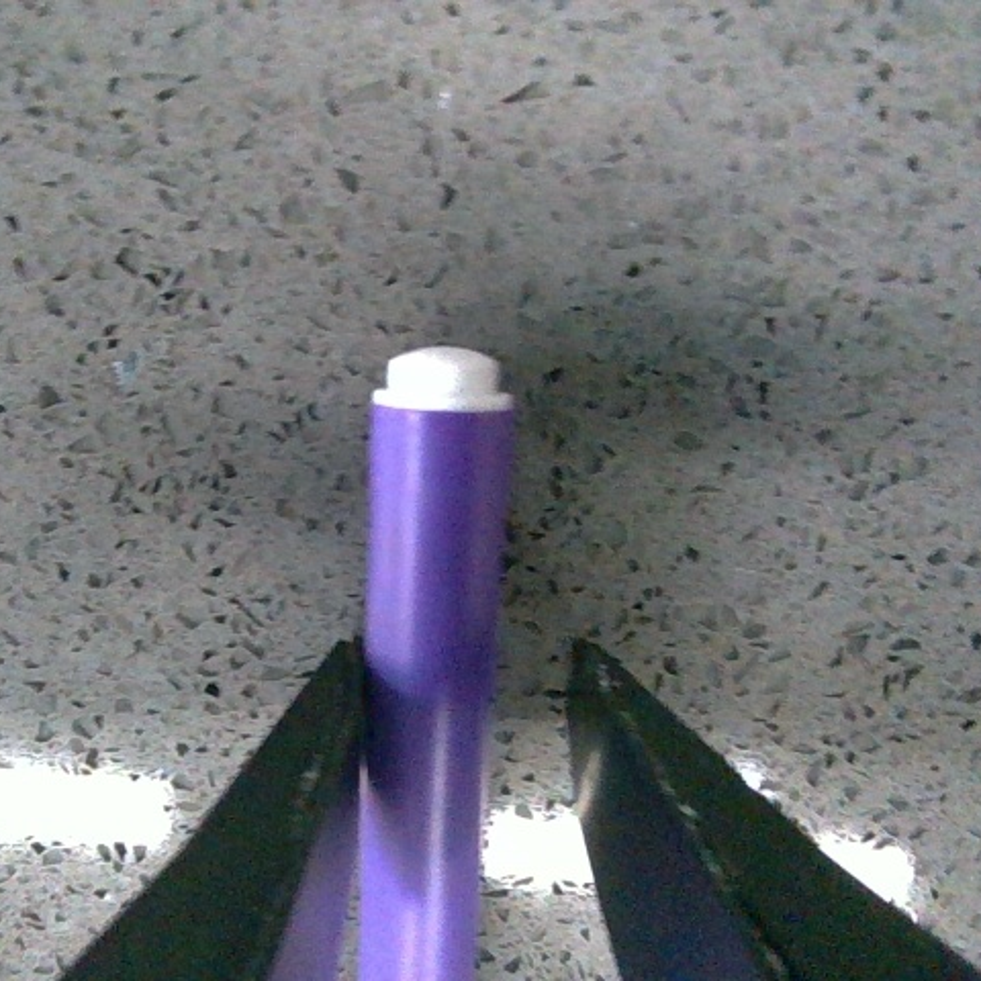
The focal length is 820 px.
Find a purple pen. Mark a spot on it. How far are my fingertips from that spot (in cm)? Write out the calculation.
Where the fingertips would meet: at (453, 673), depth ≈ 10.2 cm
Purple pen: at (444, 413), depth ≈ 8.3 cm
Ahead = object depth − fingertip depth = 8.3 − 10.2 = -1.9 cm
Right of the fingertips ≈ -0.3 cm
Down from the fingertips ≈ -3.0 cm
Straight-line distance = √(ahead² + right² + down²) = √((-1.9)² + (-0.3)² + (-3.0)²) = 3.6 cm
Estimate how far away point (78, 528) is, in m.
0.103
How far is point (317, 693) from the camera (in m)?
0.089
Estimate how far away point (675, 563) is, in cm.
10.3
